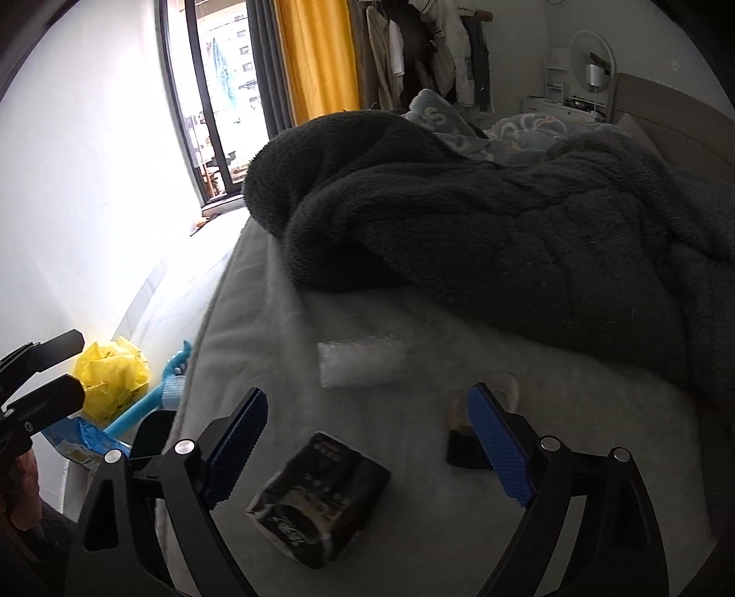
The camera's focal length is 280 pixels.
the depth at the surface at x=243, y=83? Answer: It's about 1.424m away.
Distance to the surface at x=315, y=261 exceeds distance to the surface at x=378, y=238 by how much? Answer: Depth difference is 0.038m.
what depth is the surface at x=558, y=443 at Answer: I'd estimate 0.065m.
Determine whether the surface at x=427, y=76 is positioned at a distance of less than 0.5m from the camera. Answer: Nope
